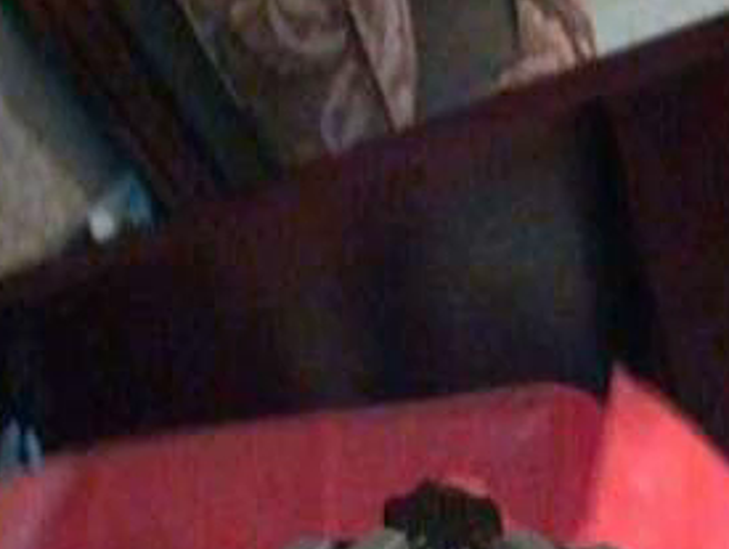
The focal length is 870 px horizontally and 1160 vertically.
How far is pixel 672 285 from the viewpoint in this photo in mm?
577

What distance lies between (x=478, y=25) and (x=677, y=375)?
0.818m

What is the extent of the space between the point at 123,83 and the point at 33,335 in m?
0.469

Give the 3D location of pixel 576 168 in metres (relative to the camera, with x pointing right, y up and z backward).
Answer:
(0.157, 0.059, -0.627)

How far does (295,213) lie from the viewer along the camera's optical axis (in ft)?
2.211

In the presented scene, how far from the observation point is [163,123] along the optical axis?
1188 mm

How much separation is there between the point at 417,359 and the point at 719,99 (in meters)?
0.261

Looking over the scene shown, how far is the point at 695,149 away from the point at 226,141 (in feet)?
2.562

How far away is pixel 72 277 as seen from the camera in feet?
2.317

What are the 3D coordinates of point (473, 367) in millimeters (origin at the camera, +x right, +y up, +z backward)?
(76, -48, -599)

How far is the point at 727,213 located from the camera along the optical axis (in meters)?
0.581

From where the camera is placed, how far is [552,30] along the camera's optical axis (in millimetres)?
1324

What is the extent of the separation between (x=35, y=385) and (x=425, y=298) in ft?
1.036

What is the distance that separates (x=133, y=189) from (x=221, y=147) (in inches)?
6.92

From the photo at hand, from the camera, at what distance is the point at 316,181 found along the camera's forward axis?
0.669 meters

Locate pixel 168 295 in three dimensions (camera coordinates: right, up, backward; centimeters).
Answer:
(-15.3, -1.1, -67.9)

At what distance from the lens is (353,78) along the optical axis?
3.499 ft

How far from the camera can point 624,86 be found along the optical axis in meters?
0.636
